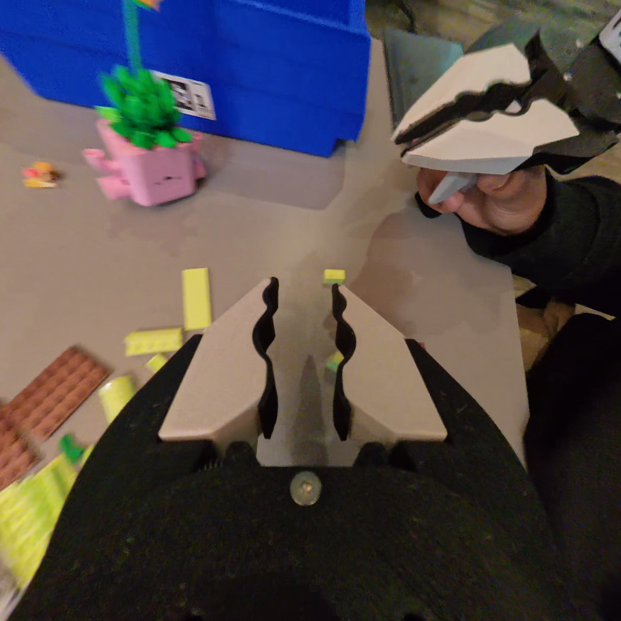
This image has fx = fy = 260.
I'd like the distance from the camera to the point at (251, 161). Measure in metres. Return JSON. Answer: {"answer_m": 0.247}
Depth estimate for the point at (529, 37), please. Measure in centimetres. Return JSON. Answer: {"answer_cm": 15.0}
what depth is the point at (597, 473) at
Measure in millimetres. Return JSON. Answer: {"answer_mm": 170}
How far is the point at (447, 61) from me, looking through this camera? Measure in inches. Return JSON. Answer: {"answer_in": 13.3}
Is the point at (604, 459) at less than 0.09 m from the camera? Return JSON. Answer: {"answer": false}
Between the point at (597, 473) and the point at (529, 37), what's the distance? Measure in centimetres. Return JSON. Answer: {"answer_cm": 27.2}
